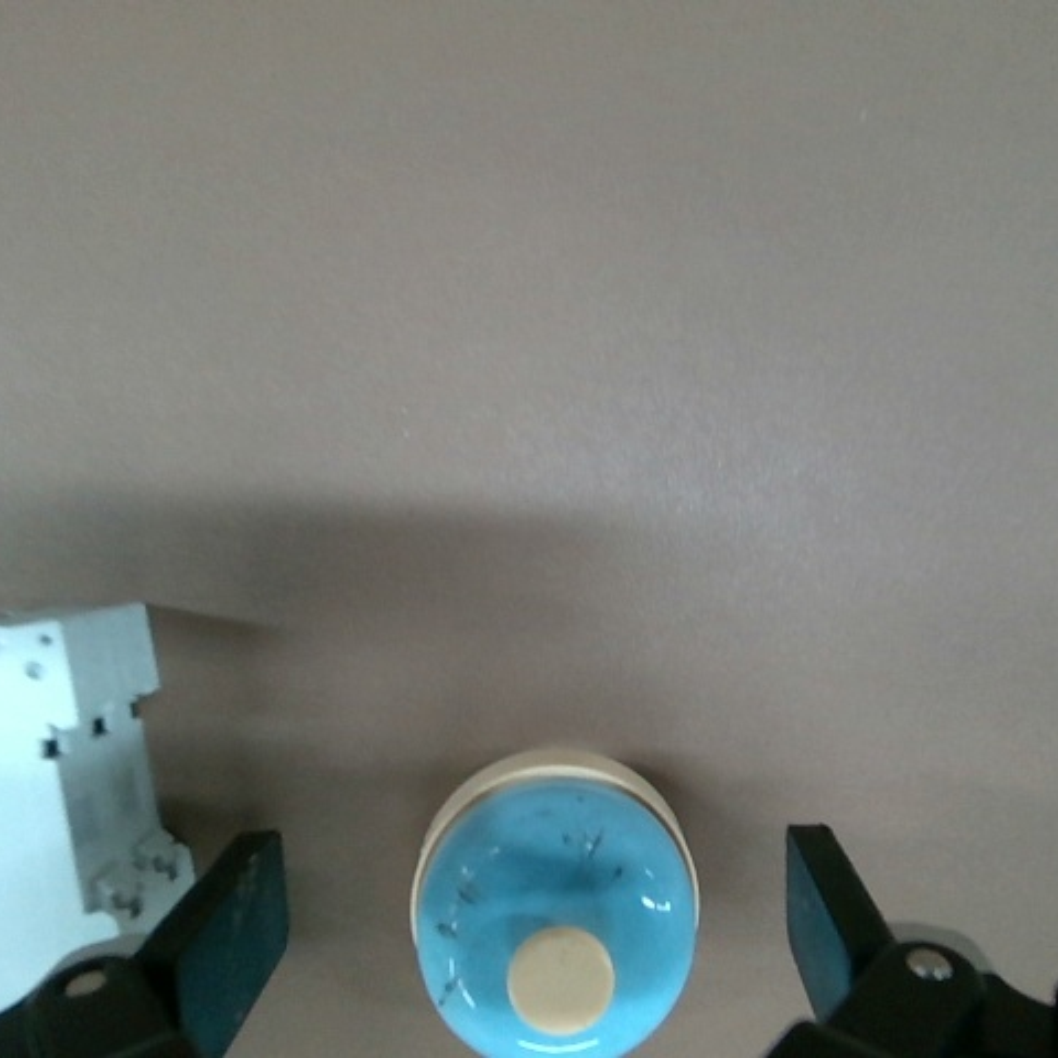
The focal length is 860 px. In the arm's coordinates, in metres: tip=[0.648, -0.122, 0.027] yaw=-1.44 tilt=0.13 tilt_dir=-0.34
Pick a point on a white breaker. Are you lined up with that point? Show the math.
White breaker: at (29, 854)
Spot straight below the gripper: (535, 837)
Gap right in the picture ≈ -0.094 m
Gap up in the picture ≈ 0.002 m
Picture right, in the arm's axes = (cos(yaw), sin(yaw)) = (cos(-1.44), sin(-1.44)) = (0.130, -0.991)
Picture up, in the arm's axes = (-sin(yaw), cos(yaw)) = (0.991, 0.130)
Move = gap right × picture right + gap up × picture up = -0.094 × (0.130, -0.991) + 0.002 × (0.991, 0.130) = (-0.010, 0.093) m
New position = tip + move = (0.648, -0.122) + (-0.010, 0.093) = (0.638, -0.029) m
Distance to move = √((-0.010)² + 0.093²) = 0.094 m
Lined up (within 0.02 m)? 0.094 ≥ 0.02, so no
